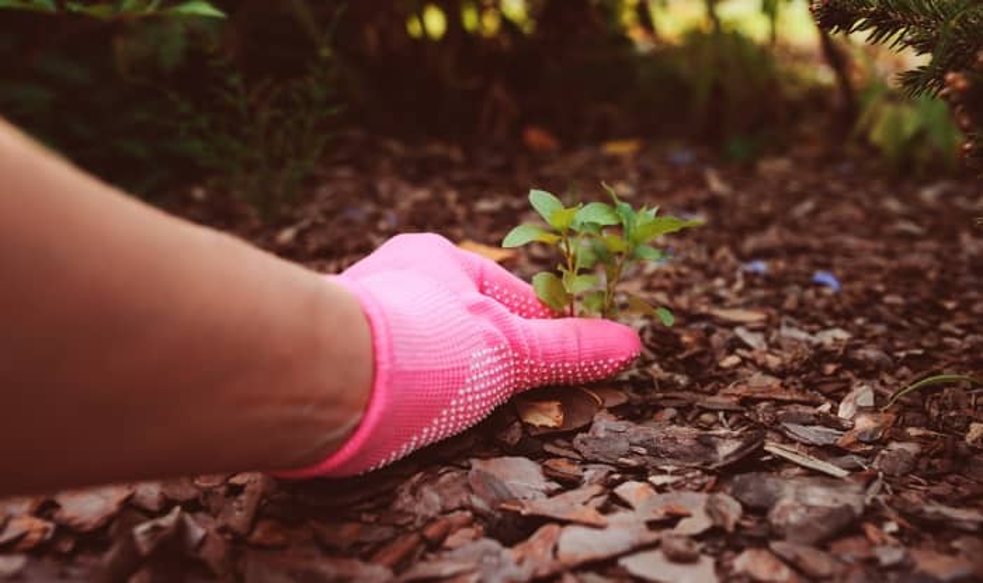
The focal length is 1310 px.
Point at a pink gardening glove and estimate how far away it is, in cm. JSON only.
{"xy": [457, 349], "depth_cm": 51.9}
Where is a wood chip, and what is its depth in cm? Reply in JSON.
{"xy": [663, 444], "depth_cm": 52.7}
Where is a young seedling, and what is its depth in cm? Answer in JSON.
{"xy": [594, 252], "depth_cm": 55.6}
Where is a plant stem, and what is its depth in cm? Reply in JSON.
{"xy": [570, 270], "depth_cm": 55.8}
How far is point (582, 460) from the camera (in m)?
0.526
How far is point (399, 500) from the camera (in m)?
0.500
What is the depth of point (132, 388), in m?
0.418
